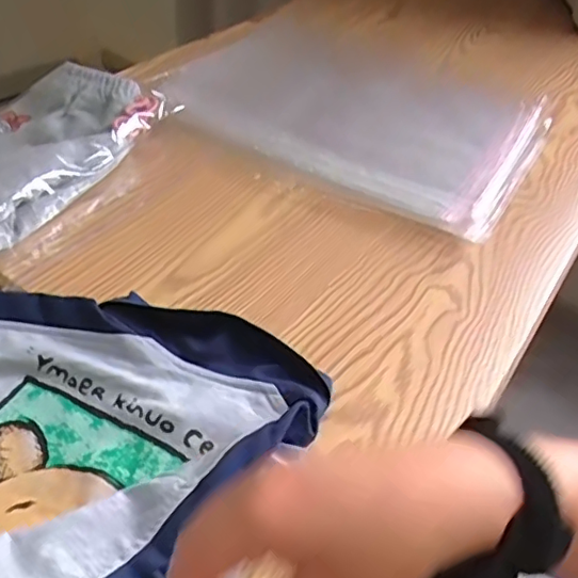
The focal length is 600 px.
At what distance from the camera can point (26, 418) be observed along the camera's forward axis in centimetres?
41.6

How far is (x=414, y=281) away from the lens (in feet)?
1.802

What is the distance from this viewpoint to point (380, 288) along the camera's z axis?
1.783 ft

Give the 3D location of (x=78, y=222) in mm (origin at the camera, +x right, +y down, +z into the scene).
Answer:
(-198, -63, 566)

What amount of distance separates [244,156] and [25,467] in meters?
0.401

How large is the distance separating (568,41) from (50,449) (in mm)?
987

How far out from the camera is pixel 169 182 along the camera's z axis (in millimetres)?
622

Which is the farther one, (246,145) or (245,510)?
(246,145)

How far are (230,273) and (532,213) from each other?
0.364 meters

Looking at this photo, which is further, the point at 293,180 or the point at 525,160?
the point at 525,160

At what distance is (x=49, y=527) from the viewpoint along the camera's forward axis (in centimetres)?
34.8

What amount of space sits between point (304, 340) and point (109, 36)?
208.6 centimetres

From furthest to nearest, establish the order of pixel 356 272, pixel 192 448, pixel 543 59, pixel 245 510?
pixel 543 59
pixel 356 272
pixel 192 448
pixel 245 510

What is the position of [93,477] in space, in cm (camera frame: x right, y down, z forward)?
(-12.7, 12.2, 38.9)

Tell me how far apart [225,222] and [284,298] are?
0.385 ft

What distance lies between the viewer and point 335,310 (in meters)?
0.522

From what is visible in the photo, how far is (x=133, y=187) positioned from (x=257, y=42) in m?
0.374

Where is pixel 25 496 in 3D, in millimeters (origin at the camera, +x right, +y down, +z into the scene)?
(-167, 131, 379)

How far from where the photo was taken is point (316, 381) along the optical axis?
1.442 feet

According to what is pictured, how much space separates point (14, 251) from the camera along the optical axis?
53.1 centimetres

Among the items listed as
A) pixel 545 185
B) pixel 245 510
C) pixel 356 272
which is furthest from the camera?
pixel 545 185

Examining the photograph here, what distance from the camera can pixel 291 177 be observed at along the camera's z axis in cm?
63.5

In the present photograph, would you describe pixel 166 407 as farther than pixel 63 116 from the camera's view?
No
